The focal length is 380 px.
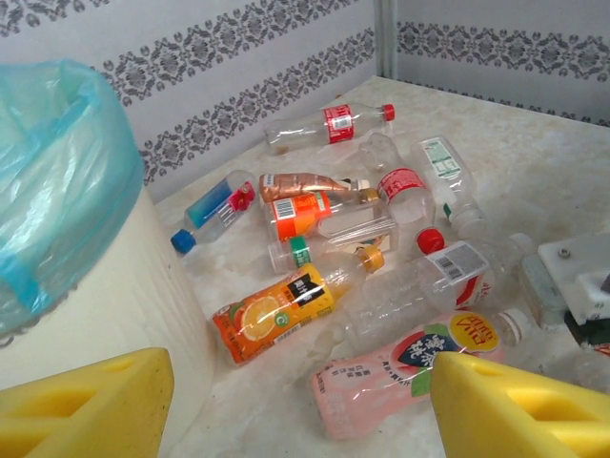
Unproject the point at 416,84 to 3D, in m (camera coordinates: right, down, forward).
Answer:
(0.289, -0.360, 0.910)

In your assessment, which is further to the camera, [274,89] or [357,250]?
[274,89]

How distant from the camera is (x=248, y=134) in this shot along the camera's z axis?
29.88 inches

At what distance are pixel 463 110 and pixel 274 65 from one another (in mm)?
379

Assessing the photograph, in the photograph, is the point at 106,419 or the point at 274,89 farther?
the point at 274,89

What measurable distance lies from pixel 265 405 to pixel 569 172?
1.731 feet

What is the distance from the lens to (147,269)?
0.904 ft

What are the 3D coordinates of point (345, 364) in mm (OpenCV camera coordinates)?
(41, 116, 330)

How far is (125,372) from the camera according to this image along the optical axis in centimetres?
7.7

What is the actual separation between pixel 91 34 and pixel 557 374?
2.259 ft

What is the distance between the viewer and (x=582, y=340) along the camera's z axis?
18.6 centimetres

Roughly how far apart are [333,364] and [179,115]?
50.6cm

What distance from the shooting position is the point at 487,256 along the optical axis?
1.264 ft

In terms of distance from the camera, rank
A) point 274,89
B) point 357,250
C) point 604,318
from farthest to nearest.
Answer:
point 274,89, point 357,250, point 604,318

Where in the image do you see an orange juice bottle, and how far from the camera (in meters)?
(276, 314), 0.390 meters

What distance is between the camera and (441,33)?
79.2 cm

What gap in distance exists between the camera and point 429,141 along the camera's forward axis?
1.781 ft

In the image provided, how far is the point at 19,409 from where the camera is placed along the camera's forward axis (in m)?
0.064
